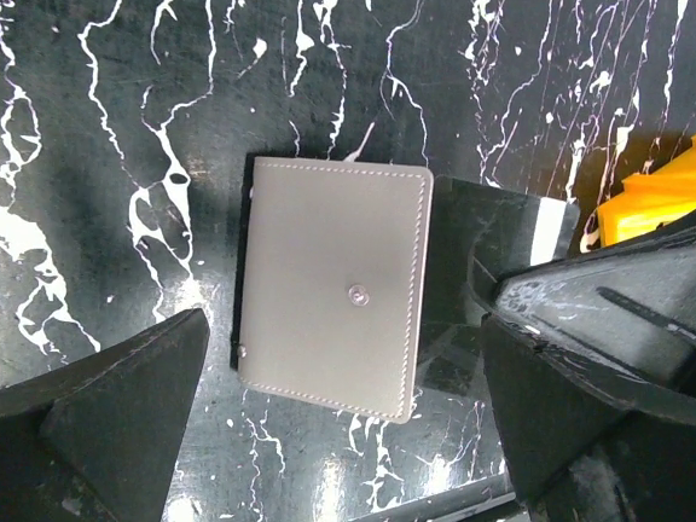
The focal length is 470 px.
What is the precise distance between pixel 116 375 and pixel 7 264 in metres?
0.117

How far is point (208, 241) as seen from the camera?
20.8 centimetres

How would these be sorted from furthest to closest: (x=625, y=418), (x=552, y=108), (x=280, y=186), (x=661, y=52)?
(x=661, y=52), (x=552, y=108), (x=280, y=186), (x=625, y=418)

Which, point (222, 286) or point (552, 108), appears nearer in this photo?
point (222, 286)

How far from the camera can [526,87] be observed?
0.279 m

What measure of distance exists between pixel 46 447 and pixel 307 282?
13.3 centimetres

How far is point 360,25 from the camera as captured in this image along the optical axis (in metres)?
0.219

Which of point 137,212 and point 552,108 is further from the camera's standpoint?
point 552,108

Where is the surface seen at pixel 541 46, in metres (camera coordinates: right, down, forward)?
(0.115, -0.127, 0.277)

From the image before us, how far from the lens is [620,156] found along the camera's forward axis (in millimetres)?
337

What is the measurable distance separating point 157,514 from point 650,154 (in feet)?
1.291

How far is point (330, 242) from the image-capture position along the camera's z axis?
192 millimetres

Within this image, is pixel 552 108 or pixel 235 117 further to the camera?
pixel 552 108

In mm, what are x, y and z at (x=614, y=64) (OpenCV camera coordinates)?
(179, -132, 312)

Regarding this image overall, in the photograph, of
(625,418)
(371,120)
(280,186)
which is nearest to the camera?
(625,418)

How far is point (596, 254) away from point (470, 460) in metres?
0.215

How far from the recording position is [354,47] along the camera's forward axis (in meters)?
0.221

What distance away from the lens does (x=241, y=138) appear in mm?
204

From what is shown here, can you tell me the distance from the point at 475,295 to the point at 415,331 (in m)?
0.027

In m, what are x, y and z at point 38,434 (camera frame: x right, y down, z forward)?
(-0.046, 0.025, 0.068)

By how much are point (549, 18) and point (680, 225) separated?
165mm

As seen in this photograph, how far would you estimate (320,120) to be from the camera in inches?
8.68

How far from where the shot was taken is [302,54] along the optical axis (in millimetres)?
209
